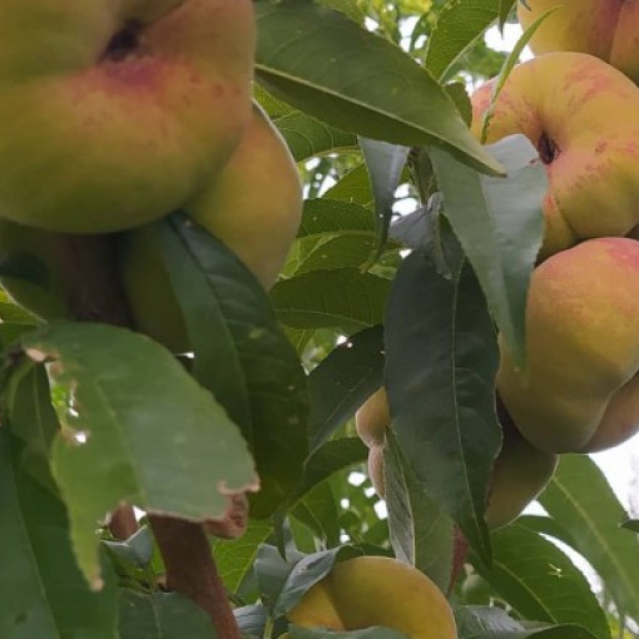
closer to camera: the peach at (229, 218) or the green leaf at (445, 387)? Tell me briefly.
Looks like the peach.

Range to the ripe peach at (597, 346)? Answer in a sentence.
It's about 0.54 m away.

Which is further into the scene, point (496, 208) or point (9, 152)? Tell me briefly.
Point (496, 208), I'd say.

